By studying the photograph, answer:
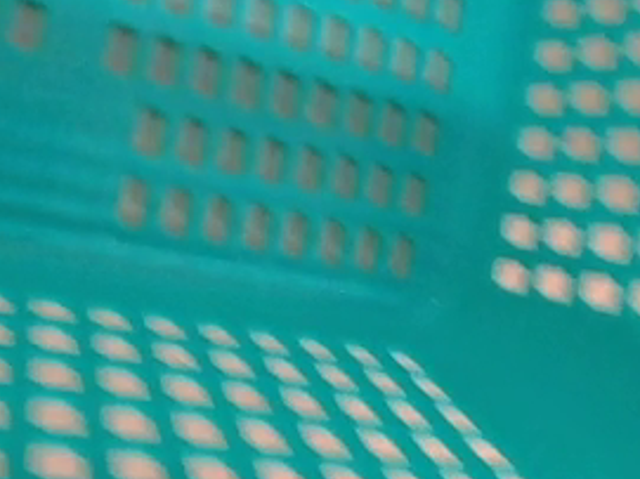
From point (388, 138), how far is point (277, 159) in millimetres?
27

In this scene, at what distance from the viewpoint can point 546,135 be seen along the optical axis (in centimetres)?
21.1

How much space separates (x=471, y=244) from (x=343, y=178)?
37 millimetres

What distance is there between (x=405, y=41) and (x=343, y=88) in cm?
1.9

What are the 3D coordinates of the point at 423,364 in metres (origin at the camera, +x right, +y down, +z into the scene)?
(0.023, 0.027, 0.197)

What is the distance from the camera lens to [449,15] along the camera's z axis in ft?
0.721

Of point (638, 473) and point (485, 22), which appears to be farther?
point (485, 22)

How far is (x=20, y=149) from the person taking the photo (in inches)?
7.50

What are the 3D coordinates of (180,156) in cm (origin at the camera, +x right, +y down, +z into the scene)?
(-2.9, -1.8, 20.1)

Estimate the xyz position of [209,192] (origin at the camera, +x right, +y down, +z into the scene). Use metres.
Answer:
(-0.023, -0.010, 0.203)

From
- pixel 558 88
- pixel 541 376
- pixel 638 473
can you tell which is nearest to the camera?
pixel 638 473

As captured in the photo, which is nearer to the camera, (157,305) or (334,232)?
(157,305)

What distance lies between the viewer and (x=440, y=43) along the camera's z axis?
21.9cm

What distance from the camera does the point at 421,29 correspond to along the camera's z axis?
217mm

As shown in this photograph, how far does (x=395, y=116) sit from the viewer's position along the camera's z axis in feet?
0.711

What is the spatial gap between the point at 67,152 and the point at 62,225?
0.015 metres

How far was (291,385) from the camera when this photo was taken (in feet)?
0.557

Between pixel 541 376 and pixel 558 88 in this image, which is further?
pixel 558 88

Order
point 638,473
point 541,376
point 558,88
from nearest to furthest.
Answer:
point 638,473
point 541,376
point 558,88

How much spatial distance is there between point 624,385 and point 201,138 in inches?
4.02

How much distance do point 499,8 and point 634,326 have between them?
0.089m

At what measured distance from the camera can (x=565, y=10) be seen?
0.213 meters

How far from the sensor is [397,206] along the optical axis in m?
0.219
